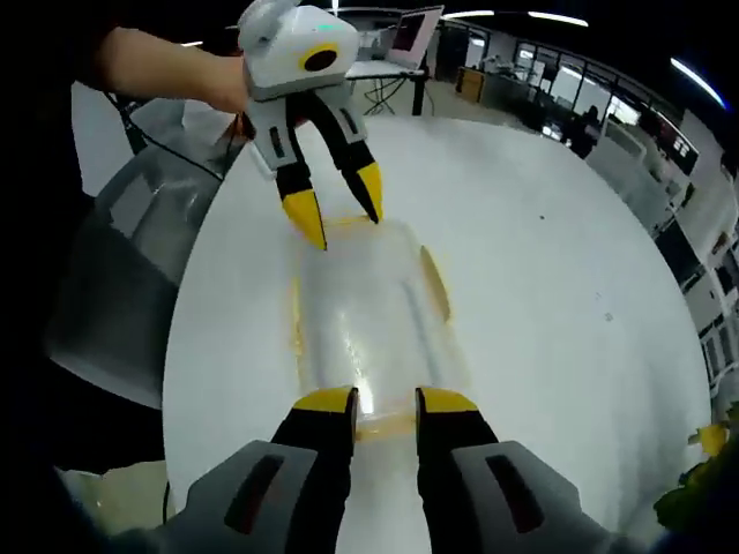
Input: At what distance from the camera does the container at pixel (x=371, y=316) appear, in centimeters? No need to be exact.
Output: 25 centimeters.
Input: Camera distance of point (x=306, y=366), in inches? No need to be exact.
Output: 9 inches.
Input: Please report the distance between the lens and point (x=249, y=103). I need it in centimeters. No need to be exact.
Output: 12 centimeters.
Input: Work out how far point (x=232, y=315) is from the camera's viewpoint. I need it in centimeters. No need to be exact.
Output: 24 centimeters.
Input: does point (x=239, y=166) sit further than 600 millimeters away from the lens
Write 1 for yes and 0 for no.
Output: 0
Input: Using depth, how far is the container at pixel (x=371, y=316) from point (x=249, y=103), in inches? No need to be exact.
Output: 9 inches.
